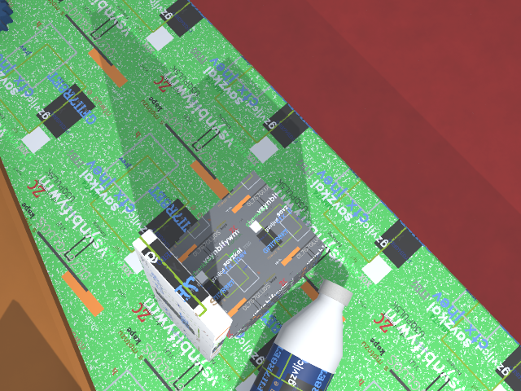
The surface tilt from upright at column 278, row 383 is 67°.
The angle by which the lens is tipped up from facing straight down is 12°.
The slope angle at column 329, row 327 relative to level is 33°.
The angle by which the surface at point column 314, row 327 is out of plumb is 62°.
